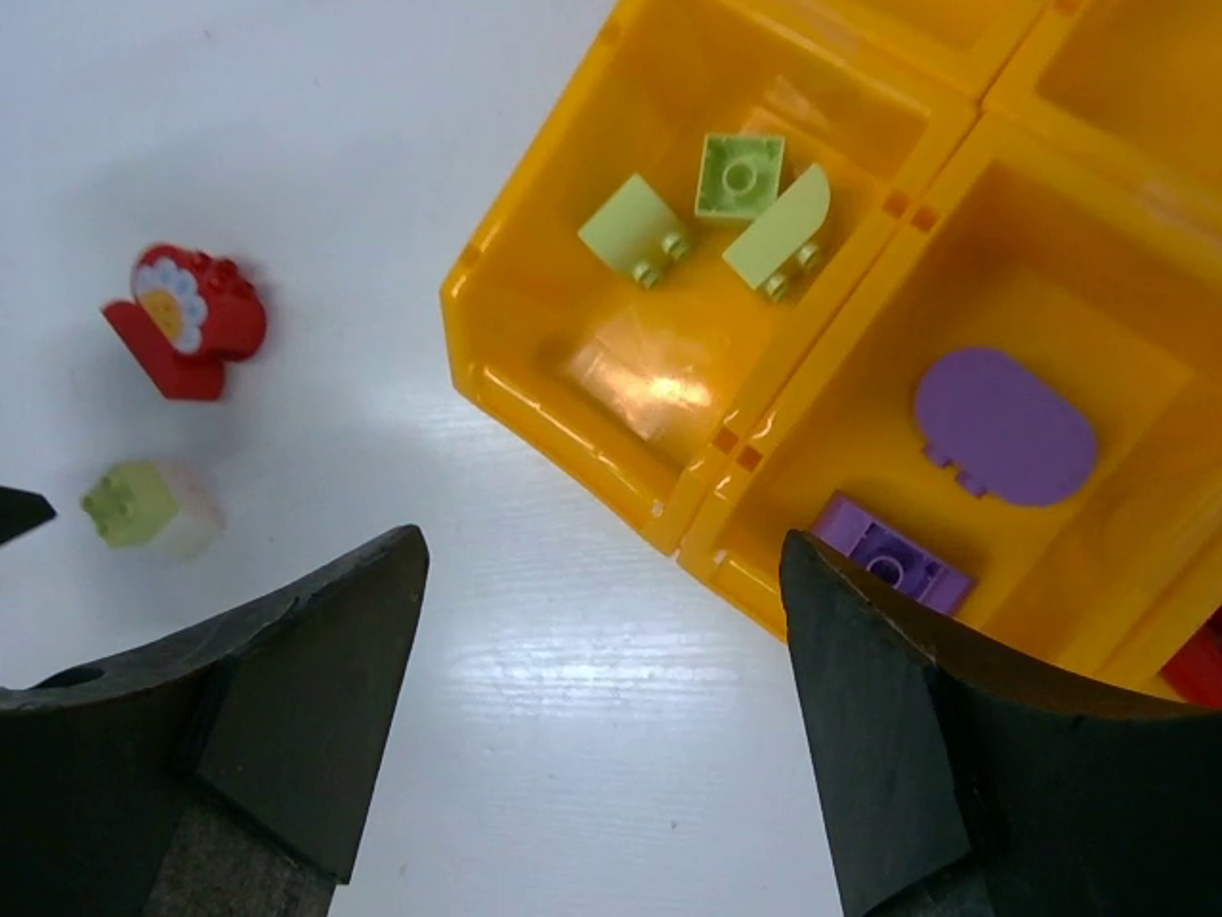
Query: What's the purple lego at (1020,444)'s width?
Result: About 44 mm.
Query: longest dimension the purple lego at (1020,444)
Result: About 63 mm.
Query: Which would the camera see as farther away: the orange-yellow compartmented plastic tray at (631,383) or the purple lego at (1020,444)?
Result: The orange-yellow compartmented plastic tray.
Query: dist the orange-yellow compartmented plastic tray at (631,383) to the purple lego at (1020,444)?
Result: About 153 mm.
